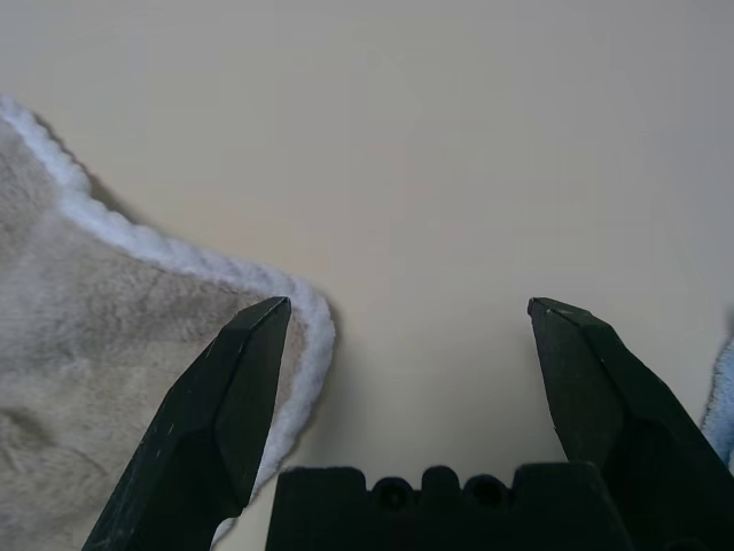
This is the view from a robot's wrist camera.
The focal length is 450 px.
closer to viewer point (467, 93) vs point (71, 532): point (71, 532)
closer to viewer point (287, 452) vs point (438, 312): point (287, 452)
closer to viewer point (194, 273) vs point (686, 126): point (194, 273)
point (307, 62) camera depth: 221 millimetres
distance point (686, 126) to point (307, 62): 194 millimetres
